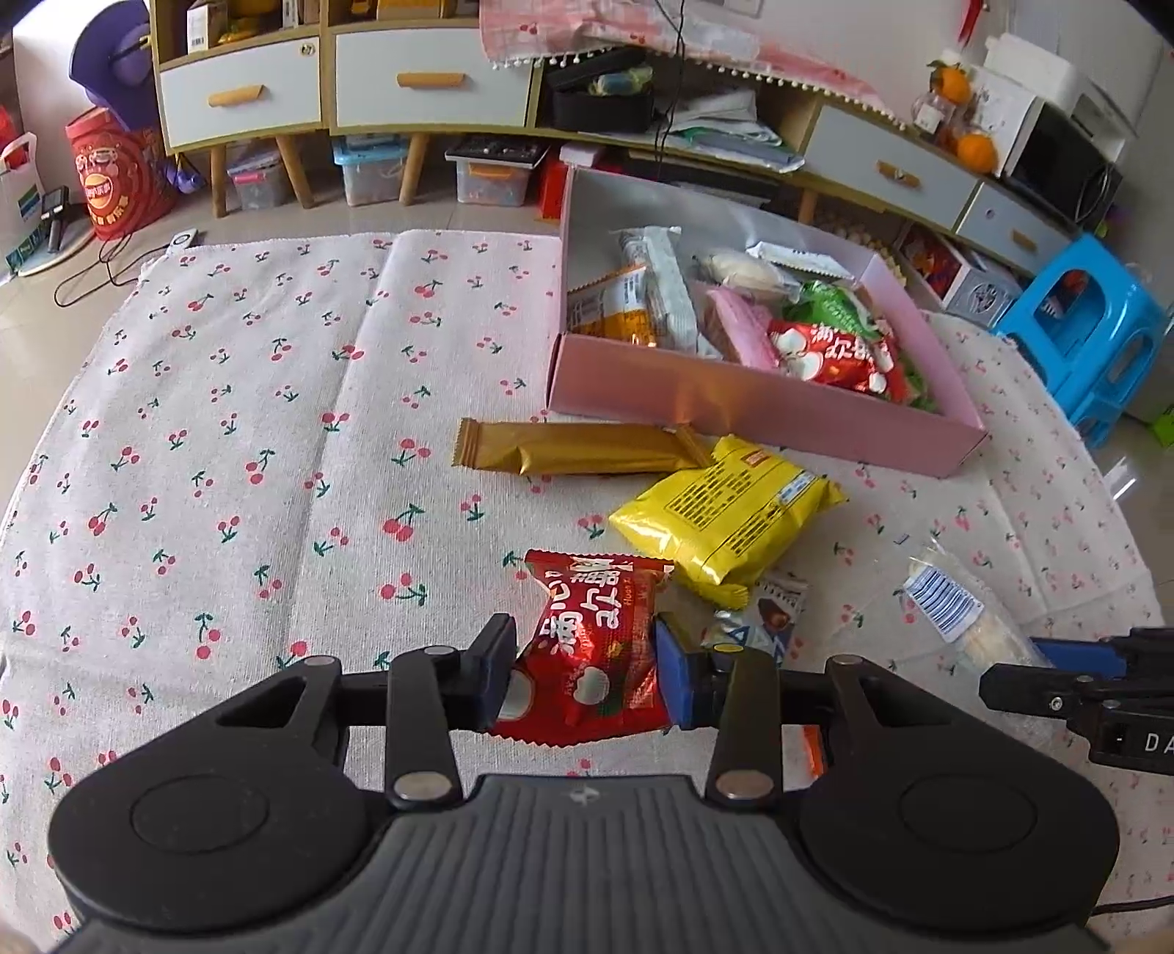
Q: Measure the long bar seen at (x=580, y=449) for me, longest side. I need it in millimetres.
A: 108 millimetres.
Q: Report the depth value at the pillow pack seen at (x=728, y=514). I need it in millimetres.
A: 198 millimetres.
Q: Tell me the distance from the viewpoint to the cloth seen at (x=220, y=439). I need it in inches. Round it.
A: 8 inches.
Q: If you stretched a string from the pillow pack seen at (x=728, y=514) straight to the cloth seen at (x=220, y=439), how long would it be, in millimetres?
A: 225 millimetres.
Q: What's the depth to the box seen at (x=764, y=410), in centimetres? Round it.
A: 24 centimetres.
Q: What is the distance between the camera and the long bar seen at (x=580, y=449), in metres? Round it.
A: 0.22 metres.
